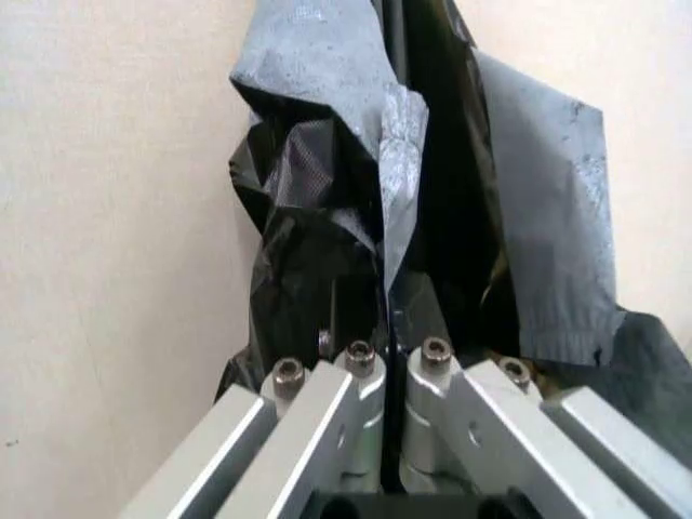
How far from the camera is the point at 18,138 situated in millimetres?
196

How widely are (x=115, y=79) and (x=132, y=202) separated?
0.059 meters

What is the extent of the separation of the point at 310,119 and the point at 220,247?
0.567ft

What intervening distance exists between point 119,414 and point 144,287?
0.096 metres

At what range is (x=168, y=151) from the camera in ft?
0.748

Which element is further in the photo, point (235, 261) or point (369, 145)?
point (235, 261)

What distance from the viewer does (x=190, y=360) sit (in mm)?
296

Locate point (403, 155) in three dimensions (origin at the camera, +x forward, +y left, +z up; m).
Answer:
(0.104, -0.018, 0.024)

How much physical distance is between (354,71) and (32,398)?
11.69 inches

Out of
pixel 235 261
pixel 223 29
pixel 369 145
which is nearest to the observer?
pixel 369 145

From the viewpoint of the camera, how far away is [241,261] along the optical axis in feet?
0.917

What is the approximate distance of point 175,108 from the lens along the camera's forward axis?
0.220m

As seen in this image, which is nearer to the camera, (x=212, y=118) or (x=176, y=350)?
(x=212, y=118)

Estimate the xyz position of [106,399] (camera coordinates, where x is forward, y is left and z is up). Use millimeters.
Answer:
(278, 190, -83)

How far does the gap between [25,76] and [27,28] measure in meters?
0.019

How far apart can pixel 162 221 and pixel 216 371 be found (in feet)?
0.382

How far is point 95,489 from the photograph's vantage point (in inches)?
12.08

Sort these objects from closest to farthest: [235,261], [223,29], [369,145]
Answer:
[369,145]
[223,29]
[235,261]

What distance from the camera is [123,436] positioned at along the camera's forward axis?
0.977 ft

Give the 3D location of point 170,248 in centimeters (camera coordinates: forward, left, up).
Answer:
(25.3, 12.6, 0.8)

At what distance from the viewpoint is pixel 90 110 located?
203mm

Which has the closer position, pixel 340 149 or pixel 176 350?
pixel 340 149

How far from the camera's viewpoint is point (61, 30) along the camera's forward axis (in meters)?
0.186
